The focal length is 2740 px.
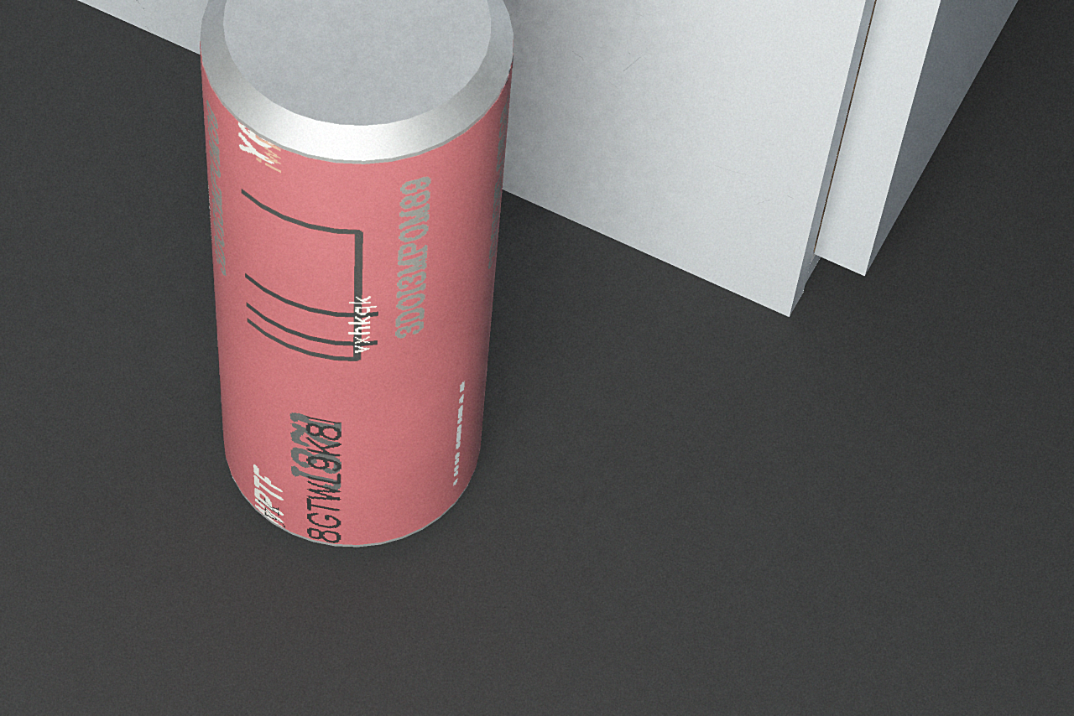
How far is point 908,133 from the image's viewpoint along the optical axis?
1.832 feet

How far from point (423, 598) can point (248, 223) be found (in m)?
0.109

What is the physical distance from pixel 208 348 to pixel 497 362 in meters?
0.062

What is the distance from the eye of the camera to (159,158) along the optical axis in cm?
61.1

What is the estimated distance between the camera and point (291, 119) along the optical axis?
0.449 metres

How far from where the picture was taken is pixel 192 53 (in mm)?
628

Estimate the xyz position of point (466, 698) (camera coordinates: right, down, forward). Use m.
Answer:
(-0.014, 0.067, 0.540)

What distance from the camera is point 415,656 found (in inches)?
21.44

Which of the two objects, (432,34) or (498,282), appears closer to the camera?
(432,34)

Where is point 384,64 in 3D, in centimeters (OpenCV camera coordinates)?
(-2.5, -4.9, 45.6)

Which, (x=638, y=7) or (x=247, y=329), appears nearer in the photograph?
(x=247, y=329)

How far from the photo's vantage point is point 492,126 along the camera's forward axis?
1.522 ft

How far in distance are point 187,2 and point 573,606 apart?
0.168 metres

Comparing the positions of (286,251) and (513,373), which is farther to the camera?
(513,373)

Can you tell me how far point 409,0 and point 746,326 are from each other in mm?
157

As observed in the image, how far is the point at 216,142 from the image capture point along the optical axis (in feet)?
1.534

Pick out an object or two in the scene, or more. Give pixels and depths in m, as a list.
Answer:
- can (354, 251): 0.470 m

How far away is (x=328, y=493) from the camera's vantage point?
21.12 inches
